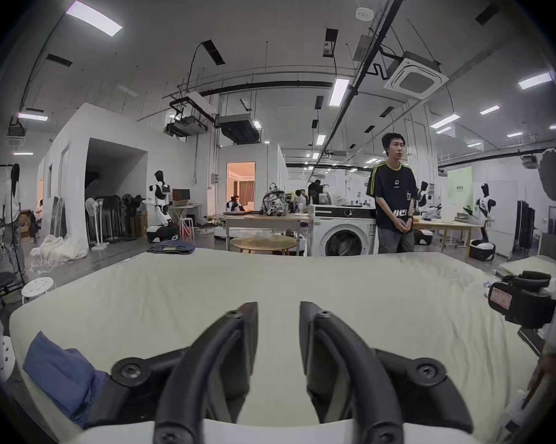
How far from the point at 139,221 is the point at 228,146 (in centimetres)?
432.7

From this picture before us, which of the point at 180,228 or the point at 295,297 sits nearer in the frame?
the point at 295,297

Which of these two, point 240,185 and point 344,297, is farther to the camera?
point 240,185

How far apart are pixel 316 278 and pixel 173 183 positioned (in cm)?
575.8

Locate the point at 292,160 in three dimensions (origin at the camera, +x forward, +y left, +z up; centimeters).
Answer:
(840.7, -70.2, 307.6)

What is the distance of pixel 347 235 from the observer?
5.068 feet

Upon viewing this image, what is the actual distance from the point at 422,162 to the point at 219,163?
25.758 feet

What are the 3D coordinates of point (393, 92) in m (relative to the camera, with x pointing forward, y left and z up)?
(4.352, -4.241, 4.784)

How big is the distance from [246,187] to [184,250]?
6.22 meters

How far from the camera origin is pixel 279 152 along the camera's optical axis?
6640mm

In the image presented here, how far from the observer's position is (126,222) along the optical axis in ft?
11.46

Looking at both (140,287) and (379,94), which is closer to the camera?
(140,287)

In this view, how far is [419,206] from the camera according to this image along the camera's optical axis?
11.228ft

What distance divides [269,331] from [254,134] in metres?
6.28

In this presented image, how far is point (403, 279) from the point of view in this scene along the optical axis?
61.2 cm

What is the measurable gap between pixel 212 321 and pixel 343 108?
18.205ft

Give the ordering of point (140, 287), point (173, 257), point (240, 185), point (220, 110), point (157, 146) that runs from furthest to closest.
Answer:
point (240, 185) → point (220, 110) → point (157, 146) → point (173, 257) → point (140, 287)

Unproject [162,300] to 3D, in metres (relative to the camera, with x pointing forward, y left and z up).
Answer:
(0.433, 0.360, -0.243)

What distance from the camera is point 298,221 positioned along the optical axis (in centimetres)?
157.6

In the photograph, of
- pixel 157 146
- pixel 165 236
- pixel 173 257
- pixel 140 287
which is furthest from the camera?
pixel 157 146

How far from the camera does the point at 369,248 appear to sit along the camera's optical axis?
1466 mm

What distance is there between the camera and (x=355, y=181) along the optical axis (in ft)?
25.20

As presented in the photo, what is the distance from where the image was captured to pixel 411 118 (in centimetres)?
472.7
